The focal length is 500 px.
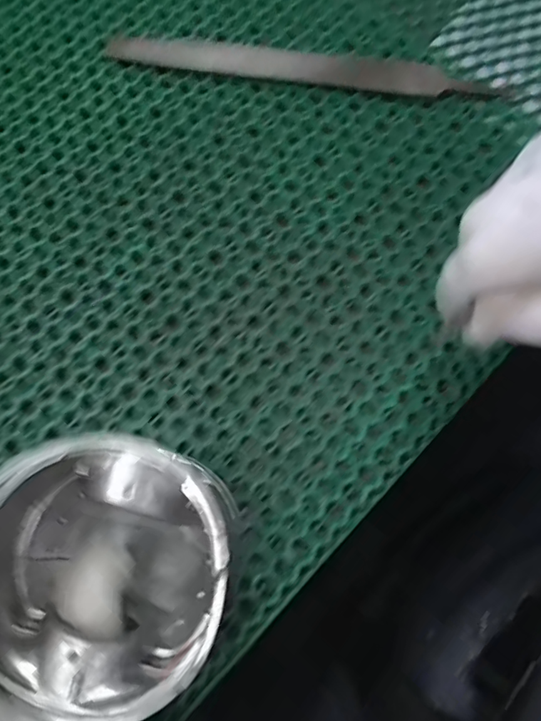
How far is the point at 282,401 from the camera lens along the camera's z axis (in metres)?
0.255

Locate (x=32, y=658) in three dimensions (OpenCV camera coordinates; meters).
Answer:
(-0.081, 0.101, 0.170)

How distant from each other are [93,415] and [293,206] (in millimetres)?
156

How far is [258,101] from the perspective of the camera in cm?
29.8

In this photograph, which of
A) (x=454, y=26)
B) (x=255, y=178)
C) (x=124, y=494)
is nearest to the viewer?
(x=124, y=494)

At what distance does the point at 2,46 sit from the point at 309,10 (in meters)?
0.193

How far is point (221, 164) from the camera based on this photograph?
287mm

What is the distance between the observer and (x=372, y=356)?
260 millimetres

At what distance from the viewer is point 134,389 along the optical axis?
0.258m

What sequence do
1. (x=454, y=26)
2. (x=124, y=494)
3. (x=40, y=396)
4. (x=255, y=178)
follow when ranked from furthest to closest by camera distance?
(x=454, y=26), (x=255, y=178), (x=40, y=396), (x=124, y=494)

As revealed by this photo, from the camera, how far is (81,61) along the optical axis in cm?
30.9

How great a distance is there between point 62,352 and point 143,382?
47 millimetres

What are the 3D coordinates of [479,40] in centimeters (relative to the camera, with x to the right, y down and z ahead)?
(12.9, -19.7, 30.8)

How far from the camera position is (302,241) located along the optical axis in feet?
0.905

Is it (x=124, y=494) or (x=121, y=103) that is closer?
(x=124, y=494)

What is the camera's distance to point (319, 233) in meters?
0.276

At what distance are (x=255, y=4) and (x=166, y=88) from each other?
80 millimetres

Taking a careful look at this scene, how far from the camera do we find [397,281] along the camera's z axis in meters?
0.269

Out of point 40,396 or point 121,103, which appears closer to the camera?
point 40,396

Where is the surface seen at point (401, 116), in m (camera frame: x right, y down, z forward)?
(0.076, -0.141, 0.291)

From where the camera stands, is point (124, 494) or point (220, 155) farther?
point (220, 155)

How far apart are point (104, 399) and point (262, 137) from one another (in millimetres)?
173

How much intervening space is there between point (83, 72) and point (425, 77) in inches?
8.06
